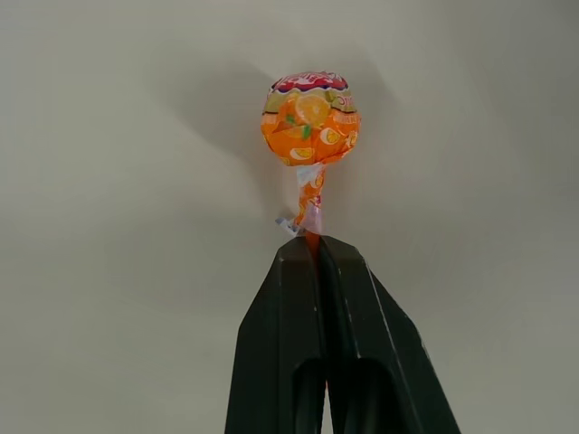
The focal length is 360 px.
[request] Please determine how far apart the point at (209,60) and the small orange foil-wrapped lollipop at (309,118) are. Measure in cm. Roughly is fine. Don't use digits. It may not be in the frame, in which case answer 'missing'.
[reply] Four centimetres
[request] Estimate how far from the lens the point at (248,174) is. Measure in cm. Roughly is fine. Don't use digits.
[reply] Ten centimetres
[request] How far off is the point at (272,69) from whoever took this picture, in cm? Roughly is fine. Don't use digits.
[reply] Ten centimetres
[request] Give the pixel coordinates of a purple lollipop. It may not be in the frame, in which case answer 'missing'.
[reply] missing
